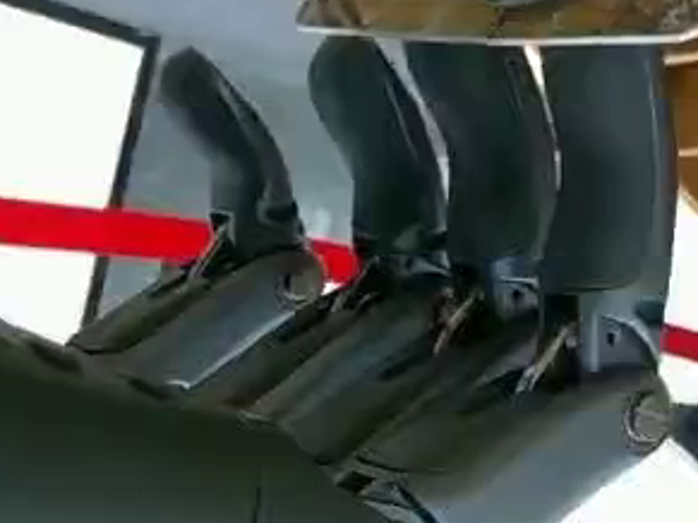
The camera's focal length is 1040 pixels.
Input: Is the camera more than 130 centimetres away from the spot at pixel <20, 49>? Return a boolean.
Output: True
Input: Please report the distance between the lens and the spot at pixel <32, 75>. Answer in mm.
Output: 3030 millimetres
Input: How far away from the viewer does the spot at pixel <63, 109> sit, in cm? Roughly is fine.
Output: 306 centimetres
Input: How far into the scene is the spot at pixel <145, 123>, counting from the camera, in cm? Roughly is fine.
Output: 311 centimetres
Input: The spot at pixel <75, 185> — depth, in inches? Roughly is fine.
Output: 122 inches
